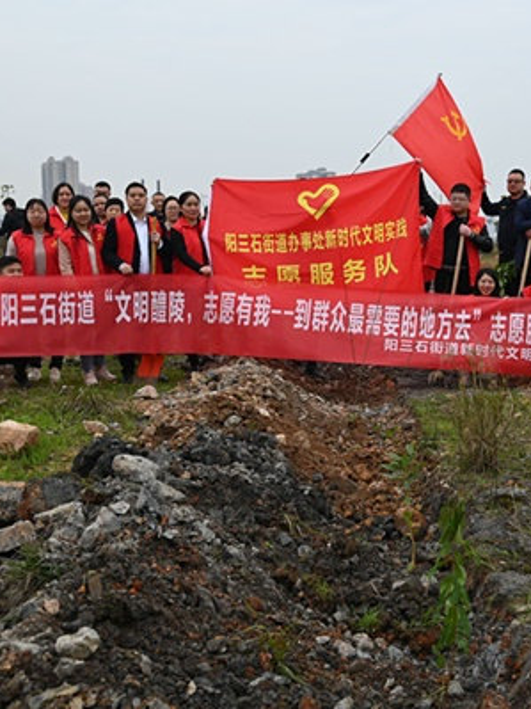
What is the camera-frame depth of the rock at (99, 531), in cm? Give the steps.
Edge pixels: (115, 513), (84, 549)
True span across the line of sight ≈ 19.4 cm
Span in pixels = √((115 - 84)² + (549 - 513)²) = 48 px
Focal length ≈ 860 px
Distance = focal length × true span / span in pixels = 860 × 19.4 / 48 = 347.6 cm
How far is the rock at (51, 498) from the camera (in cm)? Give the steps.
Edge pixels: (20, 506), (80, 482)
True span across the line of sight ≈ 30.0 cm
Span in pixels = √((80 - 20)² + (506 - 482)²) = 65 px
Distance = focal length × true span / span in pixels = 860 × 30.0 / 65 = 396.9 cm
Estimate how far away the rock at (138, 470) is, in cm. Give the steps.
Edge pixels: (111, 463), (159, 472)
True span across the line of sight ≈ 23.6 cm
Span in pixels = √((159 - 111)² + (472 - 463)²) = 49 px
Distance = focal length × true span / span in pixels = 860 × 23.6 / 49 = 414.2 cm
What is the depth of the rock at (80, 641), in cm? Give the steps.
Edge pixels: (56, 653), (100, 636)
True span across the line of sight ≈ 15.1 cm
Span in pixels = √((100 - 56)² + (653 - 636)²) = 47 px
Distance = focal length × true span / span in pixels = 860 × 15.1 / 47 = 276.3 cm
